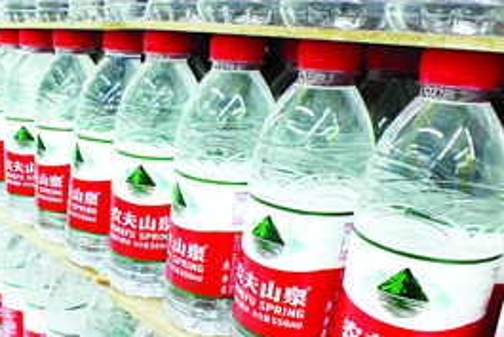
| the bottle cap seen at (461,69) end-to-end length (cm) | 3.0 |
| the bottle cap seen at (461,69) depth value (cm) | 23.7 |
